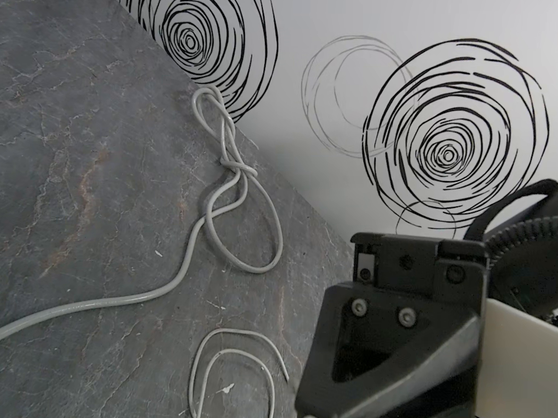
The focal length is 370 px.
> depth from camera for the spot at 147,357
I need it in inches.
12.8
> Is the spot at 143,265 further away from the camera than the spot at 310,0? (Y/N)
N.
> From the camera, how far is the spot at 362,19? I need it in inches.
24.2
